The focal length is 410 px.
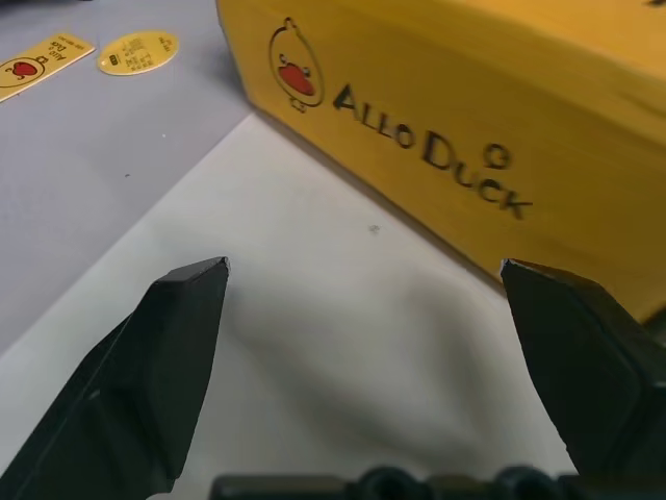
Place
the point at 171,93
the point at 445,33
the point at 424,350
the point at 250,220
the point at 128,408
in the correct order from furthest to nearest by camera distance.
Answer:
the point at 171,93, the point at 250,220, the point at 424,350, the point at 445,33, the point at 128,408

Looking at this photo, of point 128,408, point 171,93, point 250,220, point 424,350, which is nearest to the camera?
point 128,408

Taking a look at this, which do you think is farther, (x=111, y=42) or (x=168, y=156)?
(x=111, y=42)

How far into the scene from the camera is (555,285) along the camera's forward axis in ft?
0.260

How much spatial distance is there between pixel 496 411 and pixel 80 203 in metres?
0.155

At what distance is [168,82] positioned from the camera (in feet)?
0.634

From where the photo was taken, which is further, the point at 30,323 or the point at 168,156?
the point at 168,156

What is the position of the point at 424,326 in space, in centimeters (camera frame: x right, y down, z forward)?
(2.7, 2.2, 12.2)

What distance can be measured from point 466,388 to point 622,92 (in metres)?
0.078

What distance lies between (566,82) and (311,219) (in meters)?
0.089

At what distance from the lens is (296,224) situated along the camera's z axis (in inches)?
5.75

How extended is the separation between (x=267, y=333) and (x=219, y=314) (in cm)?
2.5

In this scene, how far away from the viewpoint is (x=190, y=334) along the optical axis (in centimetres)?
7.9

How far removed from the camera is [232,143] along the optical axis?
0.171 meters

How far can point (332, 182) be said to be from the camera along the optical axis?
0.513 ft

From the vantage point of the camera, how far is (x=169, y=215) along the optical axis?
148 millimetres

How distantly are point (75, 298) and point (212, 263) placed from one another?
0.061 meters

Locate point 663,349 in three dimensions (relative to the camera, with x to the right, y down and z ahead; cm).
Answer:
(5.1, 1.5, 6.2)

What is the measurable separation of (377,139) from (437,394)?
7.9cm

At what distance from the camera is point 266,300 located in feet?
0.424

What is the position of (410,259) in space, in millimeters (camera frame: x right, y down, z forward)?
(26, 3, 135)

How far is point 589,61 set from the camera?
7.6 cm

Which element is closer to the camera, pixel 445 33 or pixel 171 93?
pixel 445 33
